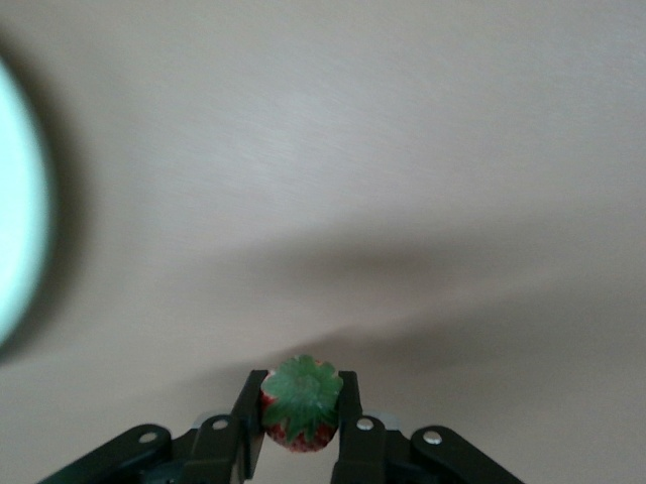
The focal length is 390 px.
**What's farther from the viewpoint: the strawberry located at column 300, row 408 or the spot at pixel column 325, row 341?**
spot at pixel column 325, row 341

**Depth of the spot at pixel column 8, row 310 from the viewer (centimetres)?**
17.7

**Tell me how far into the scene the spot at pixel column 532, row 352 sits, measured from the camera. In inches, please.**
7.6

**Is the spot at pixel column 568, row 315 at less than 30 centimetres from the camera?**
yes

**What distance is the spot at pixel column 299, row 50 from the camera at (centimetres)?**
18.0

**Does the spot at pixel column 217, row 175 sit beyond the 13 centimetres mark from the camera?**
yes

